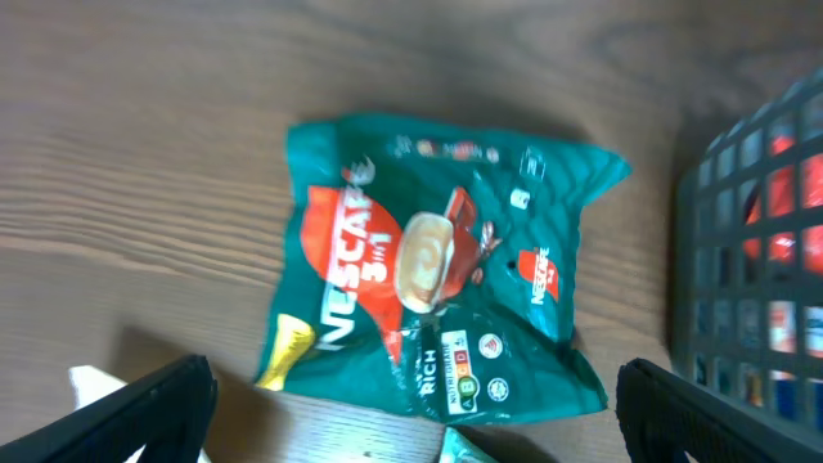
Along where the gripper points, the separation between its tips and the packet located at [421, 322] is 121 millimetres.
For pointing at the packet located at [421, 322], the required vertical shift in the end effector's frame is down.
